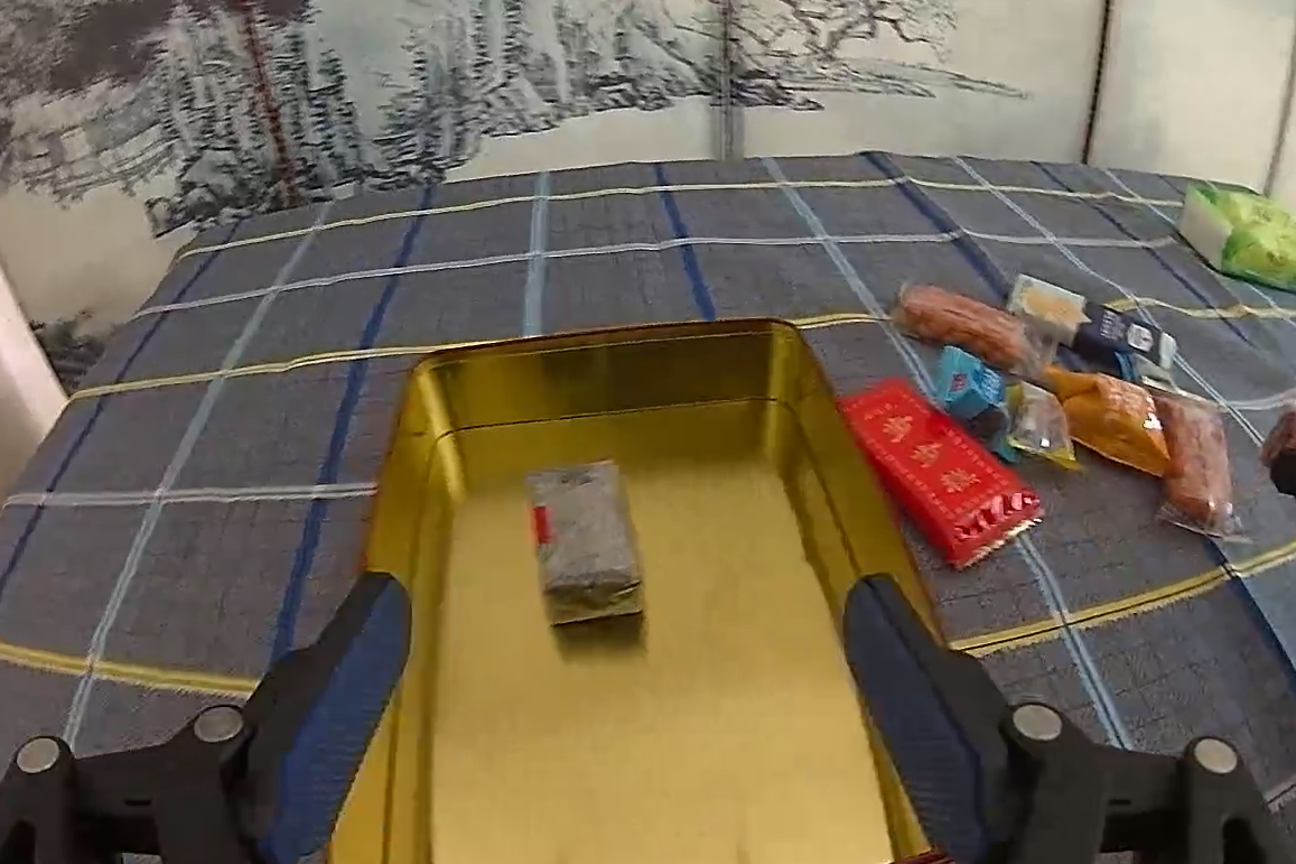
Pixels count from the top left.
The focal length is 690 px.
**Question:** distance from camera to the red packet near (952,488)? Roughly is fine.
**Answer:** approx. 274 millimetres

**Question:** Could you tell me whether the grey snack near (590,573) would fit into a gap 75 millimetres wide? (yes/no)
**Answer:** yes

